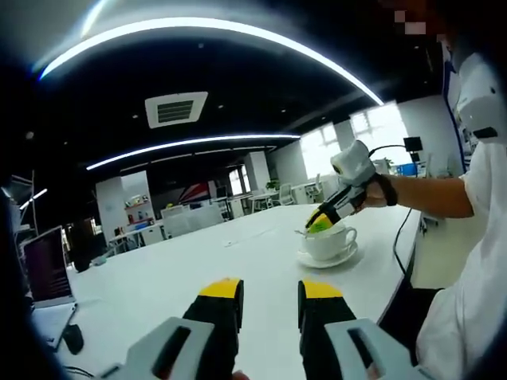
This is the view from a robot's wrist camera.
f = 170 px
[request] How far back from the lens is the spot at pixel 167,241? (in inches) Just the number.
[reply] 36.6
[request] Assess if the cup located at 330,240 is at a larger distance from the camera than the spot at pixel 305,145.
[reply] No.
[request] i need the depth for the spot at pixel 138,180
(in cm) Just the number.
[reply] 369.5
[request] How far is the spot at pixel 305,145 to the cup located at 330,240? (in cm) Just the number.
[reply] 575.5
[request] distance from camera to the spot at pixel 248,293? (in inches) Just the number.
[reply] 10.8
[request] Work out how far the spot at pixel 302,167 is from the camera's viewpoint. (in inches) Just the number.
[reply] 218.6
